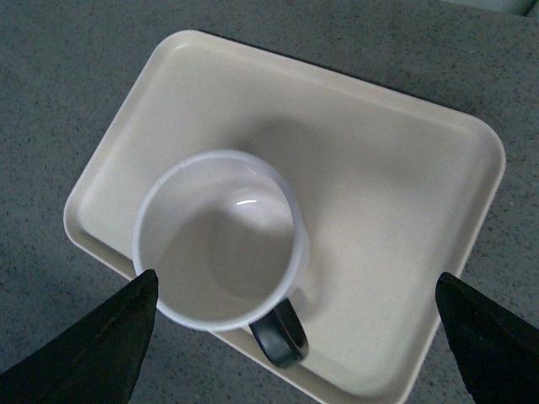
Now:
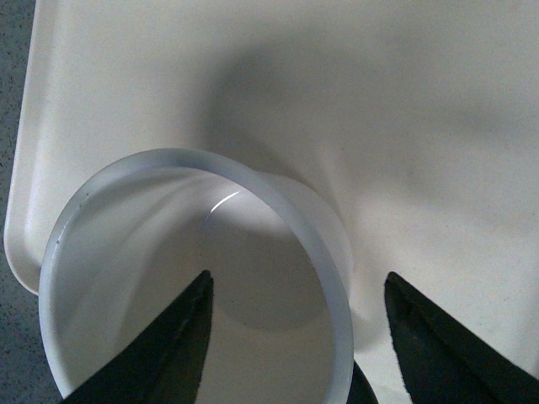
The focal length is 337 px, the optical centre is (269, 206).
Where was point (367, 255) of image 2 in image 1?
[319, 257]
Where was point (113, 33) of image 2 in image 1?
[188, 90]
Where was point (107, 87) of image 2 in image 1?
[174, 120]
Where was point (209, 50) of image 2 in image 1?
[248, 114]
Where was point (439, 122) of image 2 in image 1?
[376, 185]
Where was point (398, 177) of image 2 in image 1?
[347, 212]
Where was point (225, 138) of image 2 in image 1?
hidden
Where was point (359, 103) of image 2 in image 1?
[332, 165]
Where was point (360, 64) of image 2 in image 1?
[337, 143]
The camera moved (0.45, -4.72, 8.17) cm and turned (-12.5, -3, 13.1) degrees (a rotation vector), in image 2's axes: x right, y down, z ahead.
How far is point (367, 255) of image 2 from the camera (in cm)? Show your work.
In image 1: (319, 257)
Lens distortion: small
With the camera's turn undone = (319, 257) rotated by (12.5, 3, -13.1) degrees = (339, 169)
Parallax in y = 169 - 255 = -86 px
Pixels from centre = 169 - 206 = -37 px
Depth = (focal length * move down - pixels from centre * move ahead) / parallax = (337 * (-4.72) - (-37) * 8.17) / (-86) = (-1590.64 - (-302.29)) / (-86) = -1288.35 / (-86) = 15.0 cm
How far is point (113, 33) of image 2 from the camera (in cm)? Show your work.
In image 1: (188, 90)
Lens distortion: small
With the camera's turn undone = (188, 90) rotated by (12.5, 3, -13.1) degrees = (164, 25)
Parallax in x = 164 - 113 = 51 px
Pixels from centre = 164 - 269 = -105 px
Depth = (focal length * move right - pixels from centre * move ahead) / parallax = (337 * 0.45 - (-105) * 8.17) / 51 = (151.65 - (-857.85)) / 51 = 1009.5 / 51 = 19.8 cm
